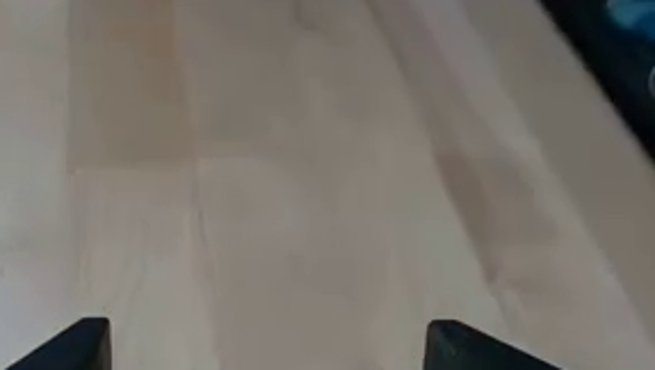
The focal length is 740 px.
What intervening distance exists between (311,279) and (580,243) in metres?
0.101

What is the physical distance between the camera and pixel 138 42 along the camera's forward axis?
1.016 feet

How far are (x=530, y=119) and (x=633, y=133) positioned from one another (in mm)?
42

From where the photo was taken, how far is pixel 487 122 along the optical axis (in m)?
0.318

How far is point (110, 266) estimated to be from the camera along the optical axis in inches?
8.95

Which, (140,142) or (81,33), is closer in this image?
(140,142)

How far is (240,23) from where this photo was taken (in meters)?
0.333

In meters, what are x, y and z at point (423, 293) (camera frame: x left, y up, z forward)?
(-0.030, -0.035, 0.248)

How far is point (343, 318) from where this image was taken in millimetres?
234

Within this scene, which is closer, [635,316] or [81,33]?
[635,316]

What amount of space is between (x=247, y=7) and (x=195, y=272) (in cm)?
15.5

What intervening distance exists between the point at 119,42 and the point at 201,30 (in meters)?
0.037

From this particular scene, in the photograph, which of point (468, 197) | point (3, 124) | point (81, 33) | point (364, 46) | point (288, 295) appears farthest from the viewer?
point (364, 46)

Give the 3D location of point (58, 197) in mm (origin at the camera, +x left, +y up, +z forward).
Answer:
(92, -4, 242)

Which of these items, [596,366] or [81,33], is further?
[81,33]

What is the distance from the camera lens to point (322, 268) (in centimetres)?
24.6

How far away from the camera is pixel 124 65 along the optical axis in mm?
298

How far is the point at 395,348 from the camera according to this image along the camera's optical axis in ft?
0.756

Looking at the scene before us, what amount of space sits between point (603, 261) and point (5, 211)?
0.206 meters

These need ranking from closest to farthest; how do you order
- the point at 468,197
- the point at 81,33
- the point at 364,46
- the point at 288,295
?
the point at 288,295
the point at 468,197
the point at 81,33
the point at 364,46

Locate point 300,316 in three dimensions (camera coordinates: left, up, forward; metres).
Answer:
(0.009, -0.041, 0.230)

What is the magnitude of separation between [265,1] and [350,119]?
0.086 m

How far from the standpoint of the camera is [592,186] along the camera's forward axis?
303 mm
